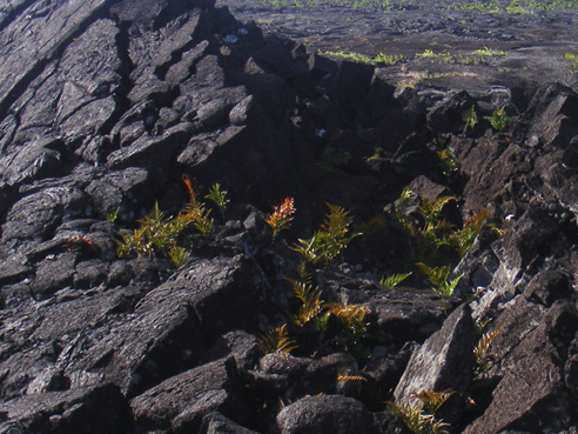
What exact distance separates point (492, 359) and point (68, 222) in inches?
247

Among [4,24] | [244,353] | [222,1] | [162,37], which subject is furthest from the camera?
[222,1]

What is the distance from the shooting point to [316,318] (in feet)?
27.2

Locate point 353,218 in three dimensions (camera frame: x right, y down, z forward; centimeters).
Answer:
(106, 2, 1259)

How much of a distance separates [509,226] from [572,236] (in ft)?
4.56

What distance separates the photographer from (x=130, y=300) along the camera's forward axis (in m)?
8.44

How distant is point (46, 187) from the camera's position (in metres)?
11.9

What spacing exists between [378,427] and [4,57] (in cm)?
1505

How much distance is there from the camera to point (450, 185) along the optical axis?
46.1ft

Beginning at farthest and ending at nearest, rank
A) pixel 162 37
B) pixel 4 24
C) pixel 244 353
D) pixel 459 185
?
pixel 4 24
pixel 162 37
pixel 459 185
pixel 244 353

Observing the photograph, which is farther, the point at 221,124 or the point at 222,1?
the point at 222,1

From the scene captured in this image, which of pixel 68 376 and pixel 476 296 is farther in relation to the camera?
pixel 476 296

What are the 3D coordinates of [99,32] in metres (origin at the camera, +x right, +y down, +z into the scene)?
(-3.92, -3.83, 16.99)

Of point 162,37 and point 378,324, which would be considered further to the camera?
point 162,37

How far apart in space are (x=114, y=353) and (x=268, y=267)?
2.60 metres

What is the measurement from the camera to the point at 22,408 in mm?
6713

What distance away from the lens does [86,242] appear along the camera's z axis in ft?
32.8

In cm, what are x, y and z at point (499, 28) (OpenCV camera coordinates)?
(1459, -1294, 5310)

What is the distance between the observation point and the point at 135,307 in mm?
8250

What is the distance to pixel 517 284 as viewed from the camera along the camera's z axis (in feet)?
28.3

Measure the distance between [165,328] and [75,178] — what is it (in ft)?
16.8

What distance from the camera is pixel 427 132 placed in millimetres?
15722

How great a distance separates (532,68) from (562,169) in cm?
2912
